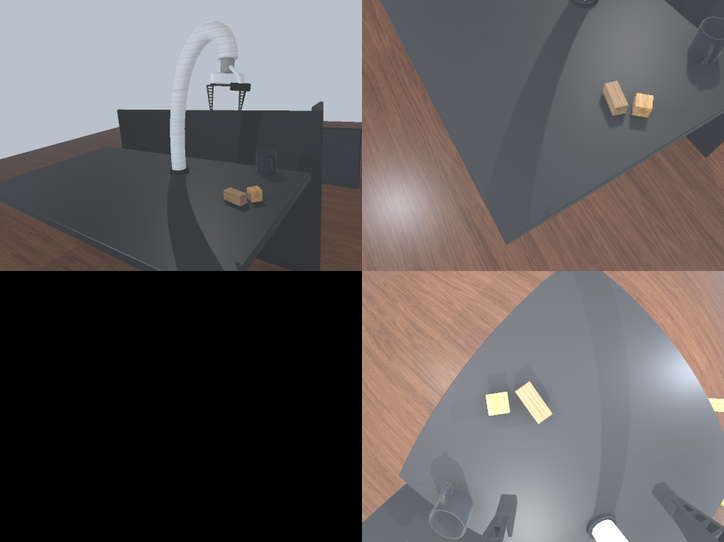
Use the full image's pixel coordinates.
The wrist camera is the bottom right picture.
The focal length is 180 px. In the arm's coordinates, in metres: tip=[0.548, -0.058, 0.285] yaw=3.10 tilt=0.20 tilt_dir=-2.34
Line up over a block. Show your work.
Block: pixel (533, 402)
Going straight down, the gripper lands at: (536, 423)
Gap right in the picture ~ -0.011 m
Gap up in the picture ~ 0.047 m
Picture right, in the arm's axes = (cos(yaw), sin(yaw)) = (cos(3.10), sin(3.10)) = (-0.999, 0.042)
Picture up, in the arm's axes = (-sin(yaw), cos(yaw)) = (-0.042, -0.999)
Move = gap right * picture right + gap up * picture up = -0.011 * (-0.999, 0.042) + 0.047 * (-0.042, -0.999) = (0.009, -0.047) m
New position = tip + move = (0.548, -0.058) + (0.009, -0.047) = (0.557, -0.105) m
Distance to move = sqrt(0.009**2 + (-0.047)**2) = 0.048 m
Lined up before moving (within 0.02 m)? 0.048 >= 0.02, so no
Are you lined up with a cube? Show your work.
Cube: pixel (498, 404)
Going straight down, the gripper lands at: (536, 423)
Gap right in the picture ~ -0.078 m
Gap up in the picture ~ 0.045 m
Picture right, in the arm's axes = (cos(yaw), sin(yaw)) = (cos(3.10), sin(3.10)) = (-0.999, 0.042)
Picture up, in the arm's axes = (-sin(yaw), cos(yaw)) = (-0.042, -0.999)
Move = gap right * picture right + gap up * picture up = -0.078 * (-0.999, 0.042) + 0.045 * (-0.042, -0.999) = (0.076, -0.048) m
New position = tip + move = (0.548, -0.058) + (0.076, -0.048) = (0.624, -0.106) m
Distance to move = sqrt(0.076**2 + (-0.048)**2) = 0.090 m
Lined up (within 0.02 m)? 0.090 >= 0.02, so no
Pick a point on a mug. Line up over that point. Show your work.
Mug: pixel (453, 506)
Going straight down, the gripper lands at: (536, 423)
Gap right in the picture ~ -0.182 m
Gap up in the picture ~ -0.163 m
Picture right, in the arm's axes = (cos(yaw), sin(yaw)) = (cos(3.10), sin(3.10)) = (-0.999, 0.042)
Picture up, in the arm's axes = (-sin(yaw), cos(yaw)) = (-0.042, -0.999)
Move = gap right * picture right + gap up * picture up = -0.182 * (-0.999, 0.042) + (-0.163) * (-0.042, -0.999) = (0.189, 0.155) m
New position = tip + move = (0.548, -0.058) + (0.189, 0.155) = (0.737, 0.097) m
Distance to move = sqrt(0.189**2 + 0.155**2) = 0.244 m
Lined up before moving (within 0.02 m)? 0.244 >= 0.02, so no
